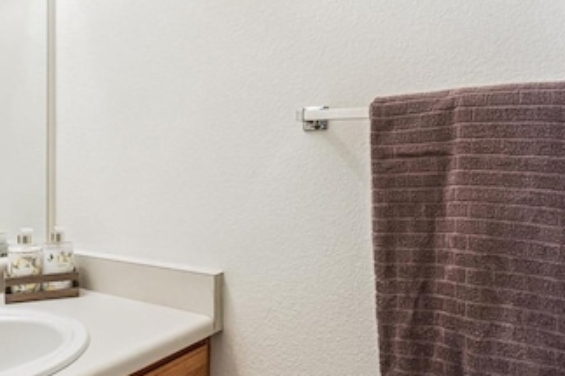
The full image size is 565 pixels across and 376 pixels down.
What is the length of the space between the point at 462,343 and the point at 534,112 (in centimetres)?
36

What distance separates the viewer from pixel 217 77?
1094 millimetres

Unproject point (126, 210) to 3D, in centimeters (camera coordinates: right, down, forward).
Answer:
(-40, 6, 124)

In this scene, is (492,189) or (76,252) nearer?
(492,189)

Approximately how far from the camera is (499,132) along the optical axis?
2.53ft

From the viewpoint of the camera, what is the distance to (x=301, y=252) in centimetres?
102

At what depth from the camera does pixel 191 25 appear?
111cm

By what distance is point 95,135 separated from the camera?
4.22ft

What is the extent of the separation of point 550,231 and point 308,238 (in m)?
0.42

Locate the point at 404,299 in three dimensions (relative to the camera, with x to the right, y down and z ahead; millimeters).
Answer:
(196, 182, 855)

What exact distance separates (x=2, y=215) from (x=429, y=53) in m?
1.17

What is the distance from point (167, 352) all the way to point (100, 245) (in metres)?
0.45

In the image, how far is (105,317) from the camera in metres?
1.07

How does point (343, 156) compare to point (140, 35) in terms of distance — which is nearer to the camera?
point (343, 156)

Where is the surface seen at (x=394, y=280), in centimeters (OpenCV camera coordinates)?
(18, 15, 86)

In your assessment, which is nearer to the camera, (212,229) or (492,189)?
(492,189)

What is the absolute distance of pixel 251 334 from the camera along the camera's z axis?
1089 millimetres

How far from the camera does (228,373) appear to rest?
3.67 ft

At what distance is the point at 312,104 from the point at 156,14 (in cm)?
47

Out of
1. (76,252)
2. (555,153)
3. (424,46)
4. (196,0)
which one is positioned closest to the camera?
(555,153)

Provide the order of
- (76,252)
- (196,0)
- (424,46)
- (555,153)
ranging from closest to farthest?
(555,153) → (424,46) → (196,0) → (76,252)

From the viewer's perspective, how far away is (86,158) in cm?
131

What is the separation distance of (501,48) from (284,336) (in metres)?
0.68
